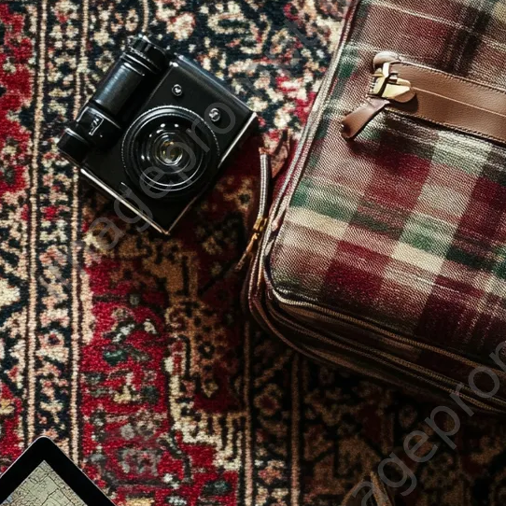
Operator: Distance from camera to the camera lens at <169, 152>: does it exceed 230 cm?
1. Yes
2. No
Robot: 2
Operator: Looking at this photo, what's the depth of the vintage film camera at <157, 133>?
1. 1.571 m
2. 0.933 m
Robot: 2
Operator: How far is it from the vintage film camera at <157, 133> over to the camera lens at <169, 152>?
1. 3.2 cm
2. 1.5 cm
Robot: 2
